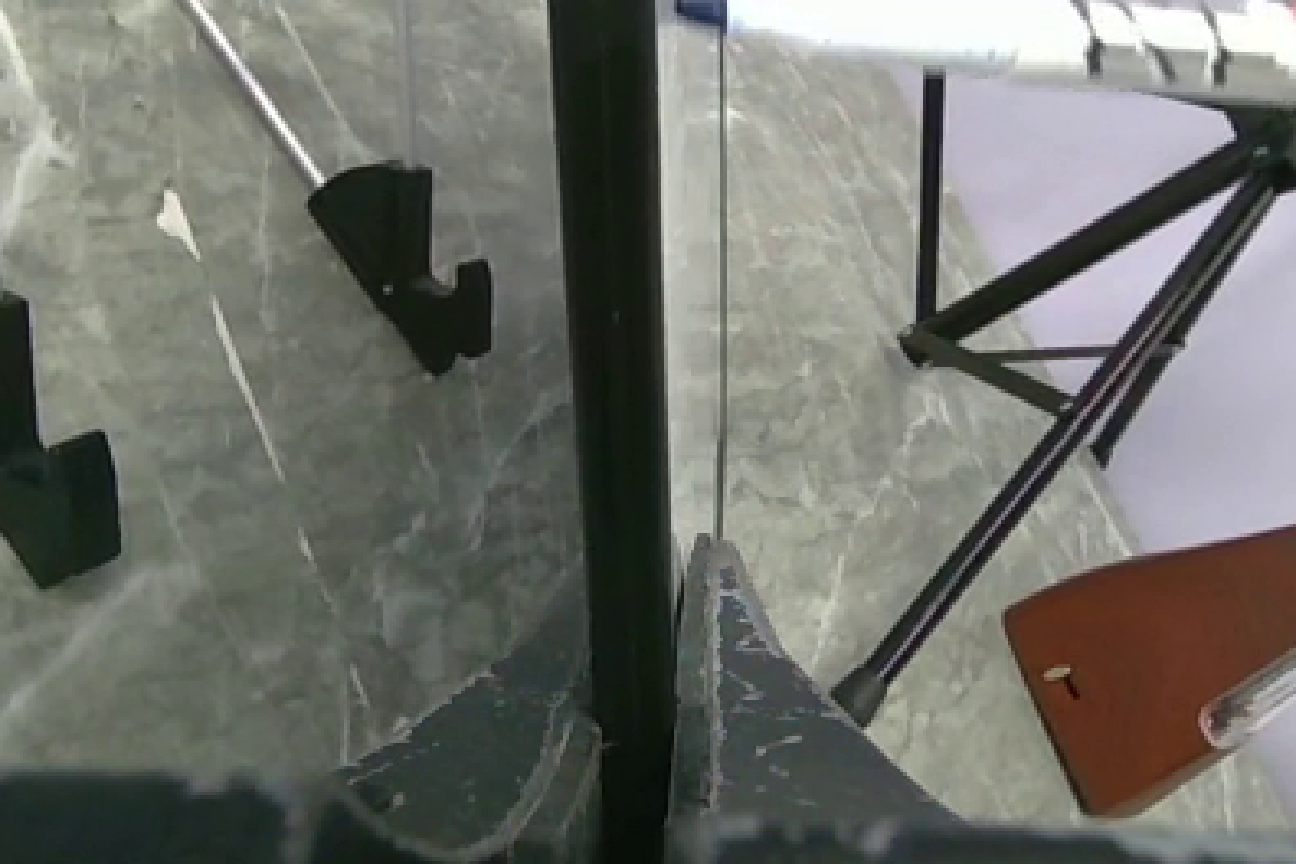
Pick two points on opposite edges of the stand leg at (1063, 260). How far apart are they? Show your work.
Physical size: about 17.5 cm
Edges: (940, 332), (1254, 150)
Size in the image = sqrt((1254 - 940)^2 + (332 - 150)^2) = 363 px
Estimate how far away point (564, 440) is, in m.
0.46
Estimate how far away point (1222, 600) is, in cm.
56.7
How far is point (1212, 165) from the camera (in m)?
0.57
